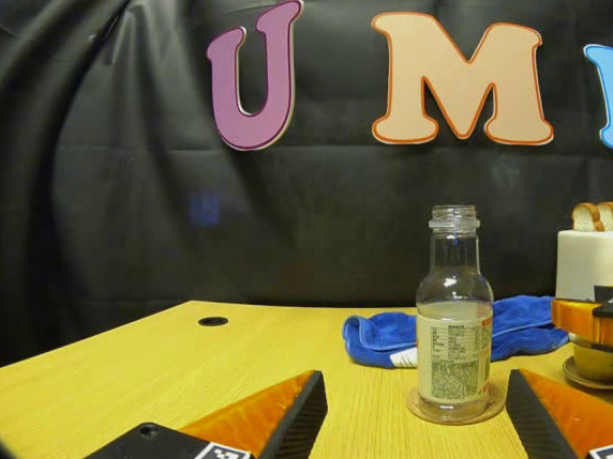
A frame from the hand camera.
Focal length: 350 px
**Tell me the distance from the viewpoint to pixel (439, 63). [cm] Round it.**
56

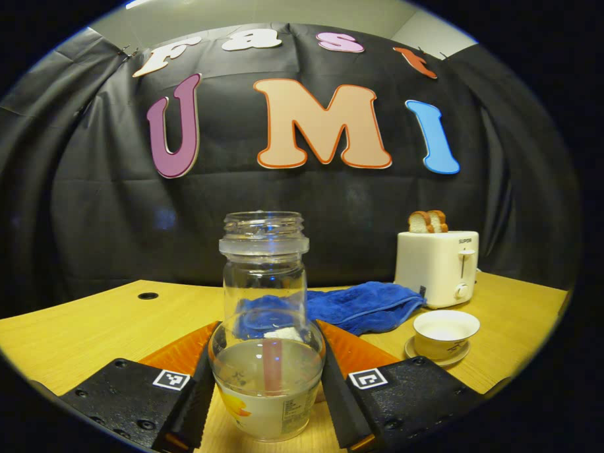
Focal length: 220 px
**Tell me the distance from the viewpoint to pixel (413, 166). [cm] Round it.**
56

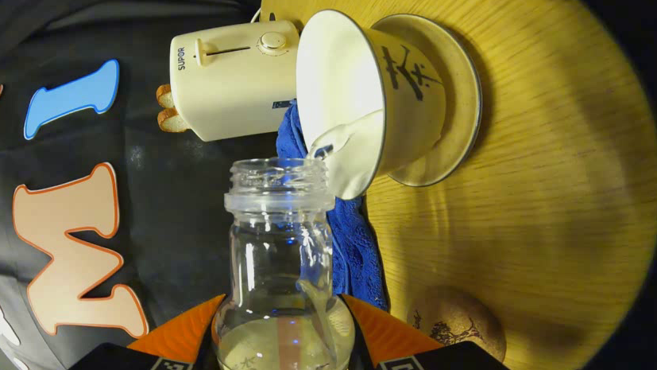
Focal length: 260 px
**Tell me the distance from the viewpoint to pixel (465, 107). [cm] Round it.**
10

